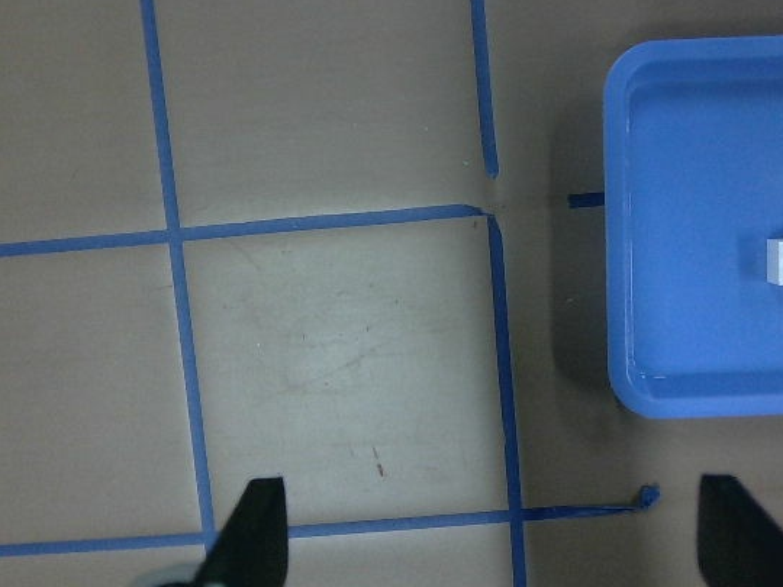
how far left right up down to get on the blue tray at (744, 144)
(in millimeters)
=> 209mm right and 94mm up to line up with the blue tray.
How far ahead of the fingertips, along the approach axis, is the blue tray? (in millimeters)
=> Around 344mm to go.
